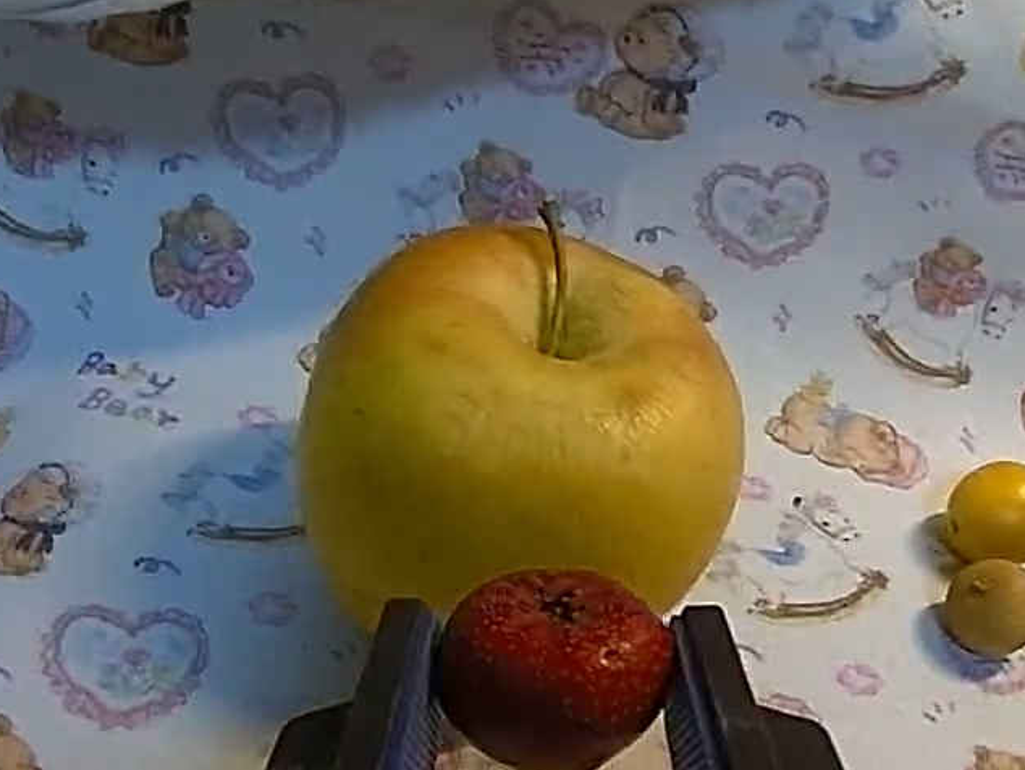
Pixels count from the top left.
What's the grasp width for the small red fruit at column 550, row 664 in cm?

Around 2.5 centimeters

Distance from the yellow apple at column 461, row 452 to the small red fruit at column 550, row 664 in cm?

Around 5.9 centimeters

